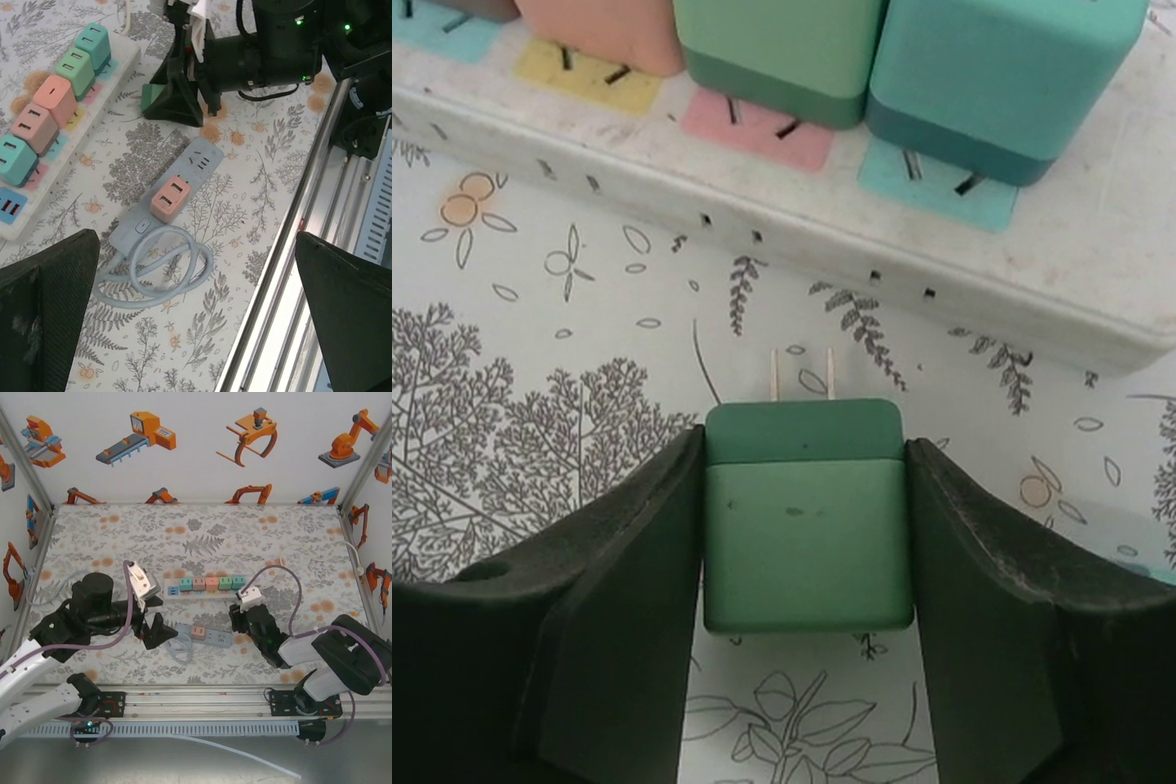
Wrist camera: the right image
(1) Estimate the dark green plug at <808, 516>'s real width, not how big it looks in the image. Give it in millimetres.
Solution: Probably around 38 mm.
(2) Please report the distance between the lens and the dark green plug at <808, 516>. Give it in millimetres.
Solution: It's roughly 129 mm from the lens.
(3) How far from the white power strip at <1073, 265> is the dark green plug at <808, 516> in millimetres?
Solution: About 76 mm, straight-line.
